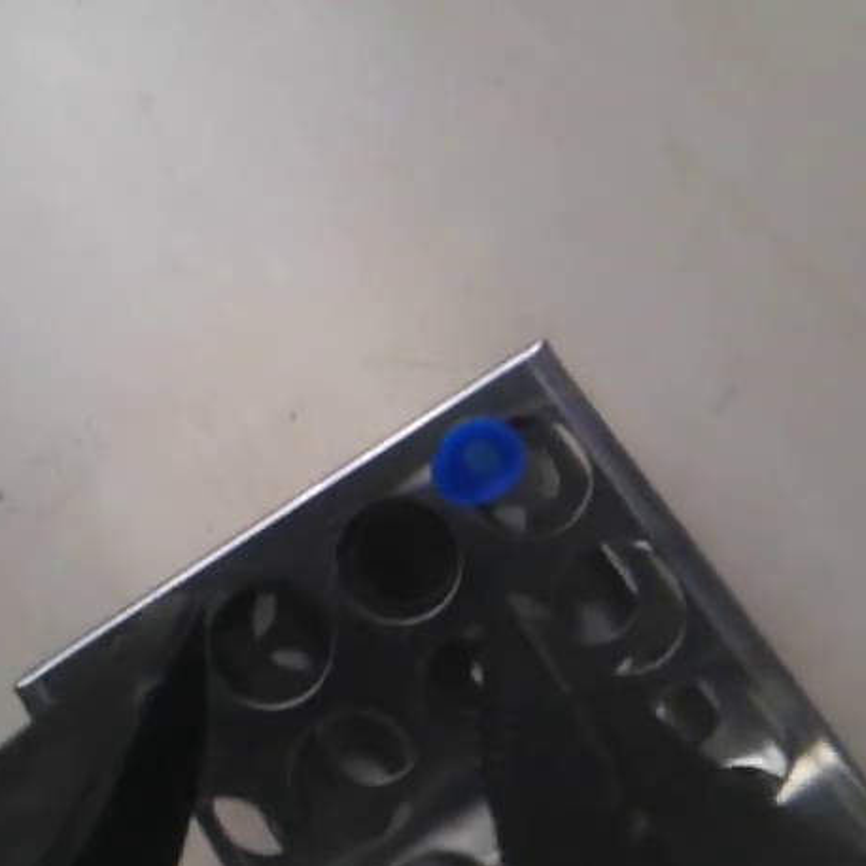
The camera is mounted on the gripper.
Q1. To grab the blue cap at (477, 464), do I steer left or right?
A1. right

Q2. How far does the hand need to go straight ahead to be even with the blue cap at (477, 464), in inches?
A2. 1.7

